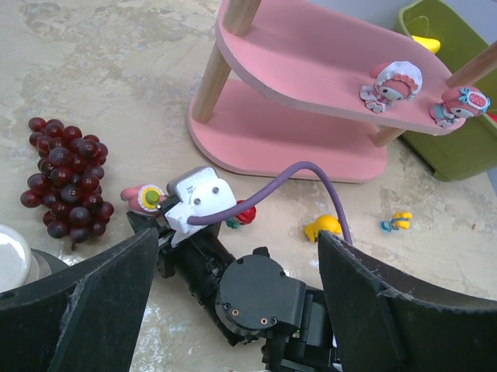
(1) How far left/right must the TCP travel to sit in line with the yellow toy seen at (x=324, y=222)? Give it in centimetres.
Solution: Right by 11.4cm.
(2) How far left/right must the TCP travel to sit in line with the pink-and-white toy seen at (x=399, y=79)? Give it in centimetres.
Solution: Right by 16.3cm.
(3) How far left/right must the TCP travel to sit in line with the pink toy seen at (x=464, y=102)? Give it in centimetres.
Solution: Right by 26.4cm.
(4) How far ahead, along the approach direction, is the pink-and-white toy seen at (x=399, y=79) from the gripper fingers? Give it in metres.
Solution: 0.213m.
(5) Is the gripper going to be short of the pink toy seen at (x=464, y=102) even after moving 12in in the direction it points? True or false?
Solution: False.
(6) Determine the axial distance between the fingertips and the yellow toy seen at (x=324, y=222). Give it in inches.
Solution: 7.0in.
